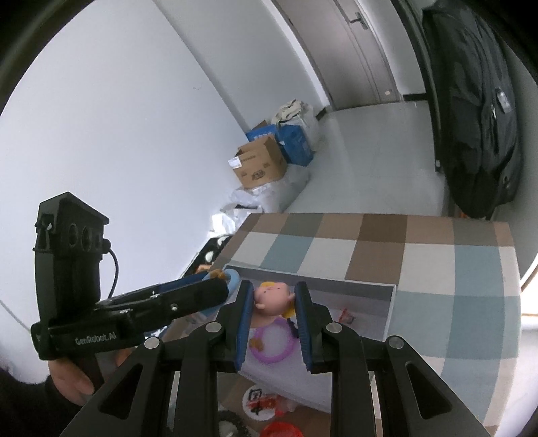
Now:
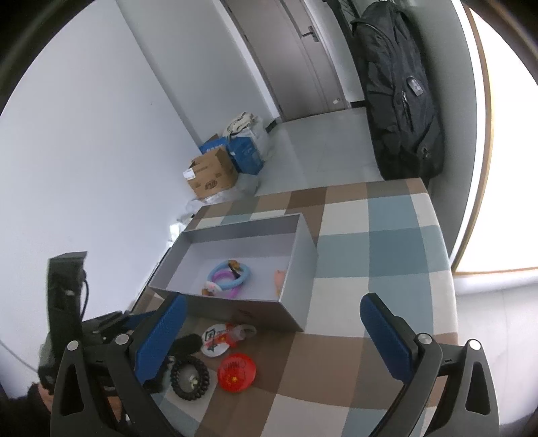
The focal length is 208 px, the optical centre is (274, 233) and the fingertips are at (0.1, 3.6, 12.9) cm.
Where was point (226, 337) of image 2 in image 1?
[274, 403]
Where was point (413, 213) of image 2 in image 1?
[499, 275]
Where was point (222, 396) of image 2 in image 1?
out of view
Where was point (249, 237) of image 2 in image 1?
[325, 293]
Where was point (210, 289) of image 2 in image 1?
[260, 341]
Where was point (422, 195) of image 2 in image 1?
[510, 250]
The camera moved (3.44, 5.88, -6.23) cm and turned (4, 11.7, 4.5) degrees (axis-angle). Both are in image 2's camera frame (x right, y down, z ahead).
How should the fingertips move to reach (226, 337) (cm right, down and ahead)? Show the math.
Match in image 1: (274, 403)
Lens distortion: too large to triangulate
Estimated depth ≈ 19.4 cm
Right of the camera ≈ -5.1 cm
Down from the camera ≈ 10.9 cm
From the fingertips = (right, down, depth) − fingertips = (-5.1, 10.9, 19.4) − (0.1, 3.6, 12.9) = (-5.2, 7.3, 6.5) cm
Would the fingertips close on that exact spot? no
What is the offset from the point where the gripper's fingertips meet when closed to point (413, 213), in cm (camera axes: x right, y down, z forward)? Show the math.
Match in image 1: (499, 275)
Lens distortion: too large to triangulate
Estimated depth ≈ 21.3 cm
Right of the camera ≈ 17.0 cm
Down from the camera ≈ -2.5 cm
From the fingertips = (right, down, depth) − fingertips = (17.0, -2.5, 21.3) − (0.1, 3.6, 12.9) = (16.9, -6.1, 8.4) cm
Would the fingertips close on that exact spot? no
